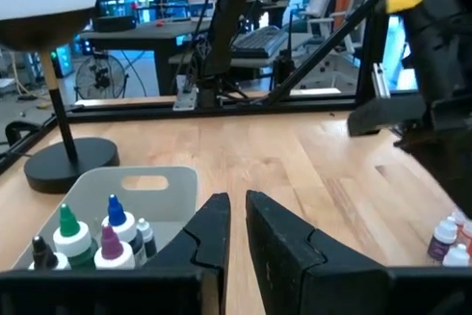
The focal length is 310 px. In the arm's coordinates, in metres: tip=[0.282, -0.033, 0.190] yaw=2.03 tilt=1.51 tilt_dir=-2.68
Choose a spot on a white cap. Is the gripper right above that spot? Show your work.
White cap: pixel (458, 252)
Spot straight below the gripper: below the image
Error right in the image: about 0.219 m
Error up in the image: about 0.131 m
Image right, in the arm's axes = (cos(yaw), sin(yaw)) = (cos(2.03), sin(2.03)) = (-0.443, 0.896)
Image up, in the arm's axes = (-sin(yaw), cos(yaw)) = (-0.896, -0.443)
Move = error right * image right + error up * image up = 0.219 * (-0.443, 0.896) + 0.131 * (-0.896, -0.443) = (-0.214, 0.138) m
Goal = tip + move = (0.282, -0.033) + (-0.214, 0.138) = (0.068, 0.105) m
Distance to move = sqrt((-0.214)^2 + 0.138^2) = 0.255 m
Lined up (within 0.02 m)? 0.255 >= 0.02, so no
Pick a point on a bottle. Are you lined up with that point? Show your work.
Bottle: pixel (75, 244)
Spot straight below the gripper: below the image
Error right in the image: about -0.116 m
Error up in the image: about 0.099 m
Image right, in the arm's axes = (cos(yaw), sin(yaw)) = (cos(2.03), sin(2.03)) = (-0.443, 0.896)
Image up, in the arm's axes = (-sin(yaw), cos(yaw)) = (-0.896, -0.443)
Move = error right * image right + error up * image up = -0.116 * (-0.443, 0.896) + 0.099 * (-0.896, -0.443) = (-0.037, -0.148) m
Goal = tip + move = (0.282, -0.033) + (-0.037, -0.148) = (0.245, -0.181) m
Distance to move = sqrt((-0.037)^2 + (-0.148)^2) = 0.153 m
Lined up (within 0.02 m)? 0.153 >= 0.02, so no
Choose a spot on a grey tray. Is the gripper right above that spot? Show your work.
Grey tray: pixel (166, 205)
Spot straight below the gripper: below the image
Error right in the image: about -0.067 m
Error up in the image: about 0.237 m
Image right, in the arm's axes = (cos(yaw), sin(yaw)) = (cos(2.03), sin(2.03)) = (-0.443, 0.896)
Image up, in the arm's axes = (-sin(yaw), cos(yaw)) = (-0.896, -0.443)
Move = error right * image right + error up * image up = -0.067 * (-0.443, 0.896) + 0.237 * (-0.896, -0.443) = (-0.183, -0.165) m
Goal = tip + move = (0.282, -0.033) + (-0.183, -0.165) = (0.099, -0.198) m
Distance to move = sqrt((-0.183)^2 + (-0.165)^2) = 0.246 m
Lined up (within 0.02 m)? 0.246 >= 0.02, so no
